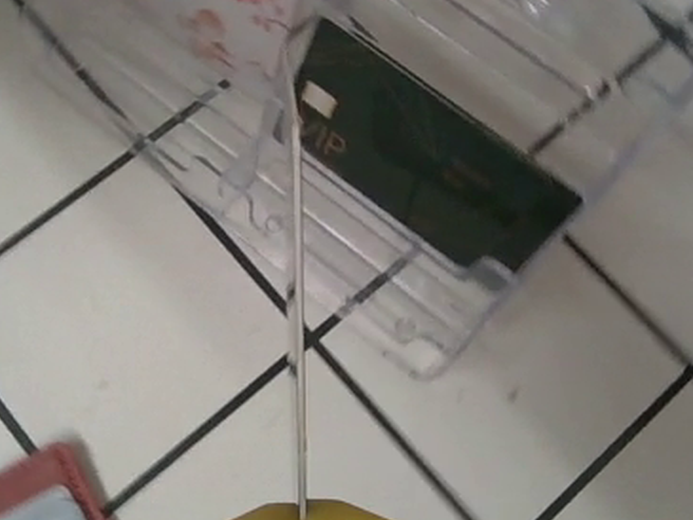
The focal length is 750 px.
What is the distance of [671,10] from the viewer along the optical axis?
1.076ft

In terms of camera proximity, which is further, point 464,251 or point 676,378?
point 676,378

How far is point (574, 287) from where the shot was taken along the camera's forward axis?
0.945 feet

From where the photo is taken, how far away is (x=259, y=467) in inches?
10.11

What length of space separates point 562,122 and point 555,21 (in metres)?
0.05

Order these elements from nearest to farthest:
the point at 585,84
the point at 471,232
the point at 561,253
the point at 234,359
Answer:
the point at 471,232 < the point at 234,359 < the point at 561,253 < the point at 585,84

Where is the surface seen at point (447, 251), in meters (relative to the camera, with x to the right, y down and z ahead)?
(0.033, -0.003, 0.253)

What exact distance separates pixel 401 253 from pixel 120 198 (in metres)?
0.11

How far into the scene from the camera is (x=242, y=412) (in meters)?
0.26

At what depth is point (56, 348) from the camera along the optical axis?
26.0cm

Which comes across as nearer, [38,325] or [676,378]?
[38,325]

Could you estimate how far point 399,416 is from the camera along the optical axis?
267mm

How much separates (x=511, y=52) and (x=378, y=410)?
0.16 meters

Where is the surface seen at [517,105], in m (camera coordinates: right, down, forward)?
(0.068, -0.062, 0.307)

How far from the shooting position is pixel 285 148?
290 mm

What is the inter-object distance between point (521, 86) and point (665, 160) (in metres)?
0.06

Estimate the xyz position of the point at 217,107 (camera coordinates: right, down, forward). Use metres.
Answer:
(-0.051, -0.060, 0.292)

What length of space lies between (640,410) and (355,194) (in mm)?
130

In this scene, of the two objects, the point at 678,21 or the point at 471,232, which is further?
the point at 678,21

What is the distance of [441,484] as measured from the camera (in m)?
0.26

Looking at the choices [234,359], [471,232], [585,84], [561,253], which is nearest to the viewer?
[471,232]

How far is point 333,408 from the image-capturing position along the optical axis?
0.27m

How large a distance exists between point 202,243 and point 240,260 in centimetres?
1.6
